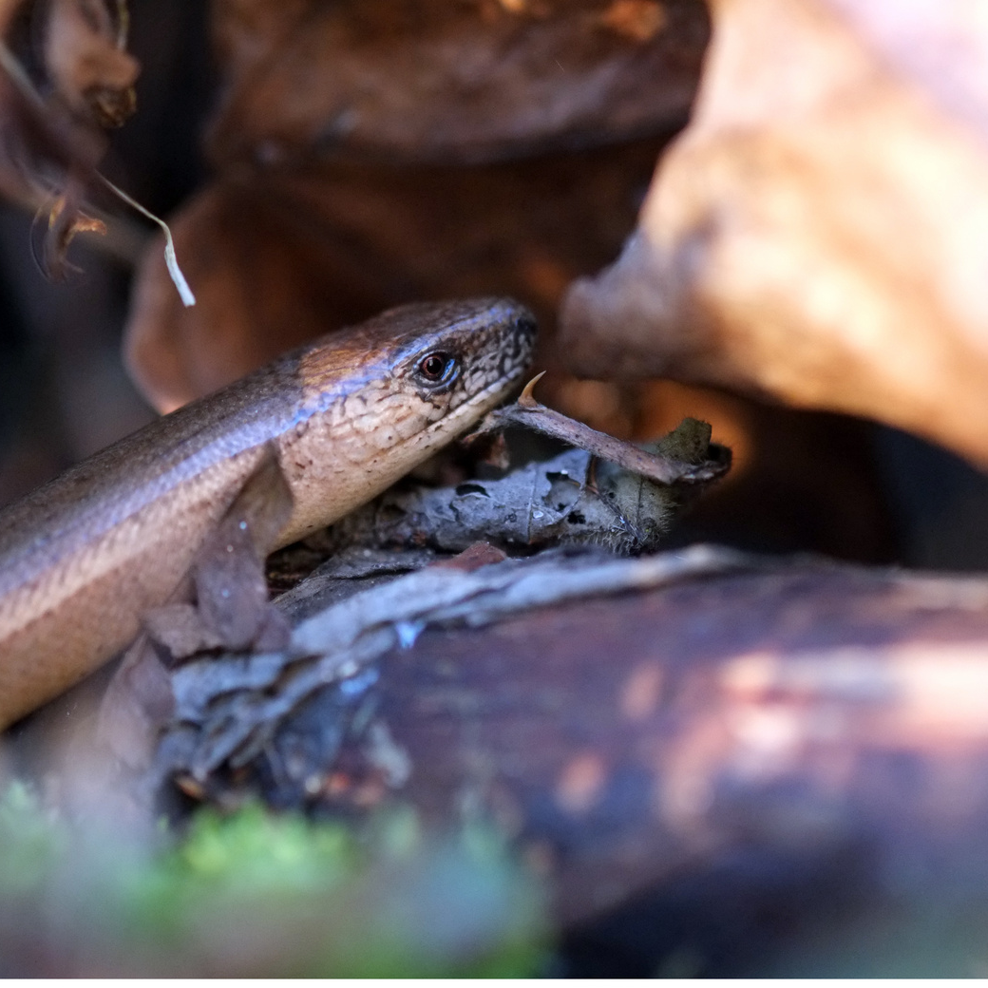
* **the small stick depth value:** 3.8 inches.
* **the small stick @ (597, 443) to the dry brown leaf @ (978, 206) straight line:** 1.2 inches.
* **depth to the dry brown leaf @ (978, 206):** 2.9 inches.
